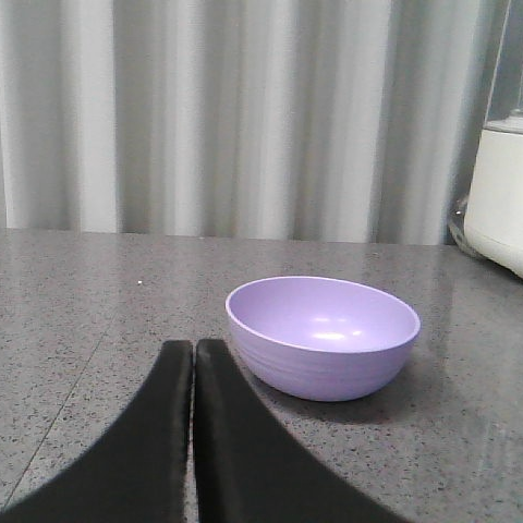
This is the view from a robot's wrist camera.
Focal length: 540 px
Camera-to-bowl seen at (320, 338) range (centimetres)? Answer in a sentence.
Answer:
The distance from the camera to the bowl seen at (320, 338) is 43.5 centimetres.
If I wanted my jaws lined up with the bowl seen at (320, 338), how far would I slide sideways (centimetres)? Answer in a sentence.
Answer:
The horizontal offset in the image from the tool tip to the bowl seen at (320, 338) is 10.4 centimetres right.
